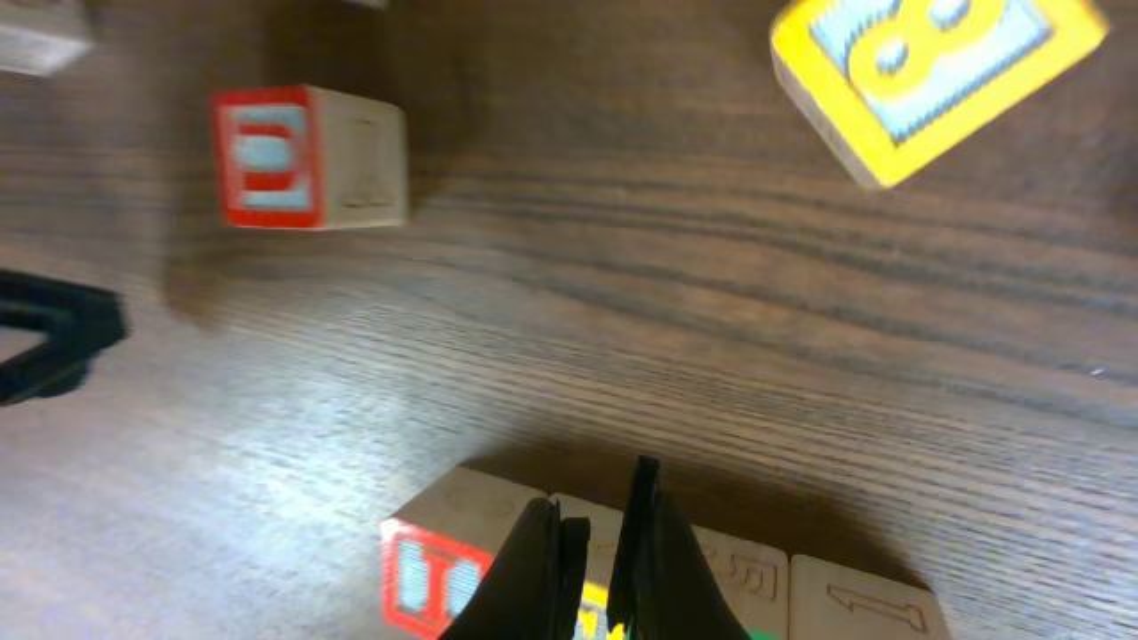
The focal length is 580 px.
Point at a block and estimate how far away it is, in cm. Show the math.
Location: (310, 141)
Edge pixels: (220, 162), (404, 153)
Span in pixels = sqrt((404 - 220)**2 + (162 - 153)**2) = 184 px
Physical span ~ 4.2 cm
Distance from the camera = focal length * physical span / span in pixels = 580 * 4.2 / 184 = 13.2 cm
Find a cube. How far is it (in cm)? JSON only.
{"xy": [45, 32], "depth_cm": 17.2}
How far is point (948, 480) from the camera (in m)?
0.12
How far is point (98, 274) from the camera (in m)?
0.21
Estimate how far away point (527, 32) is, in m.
0.13
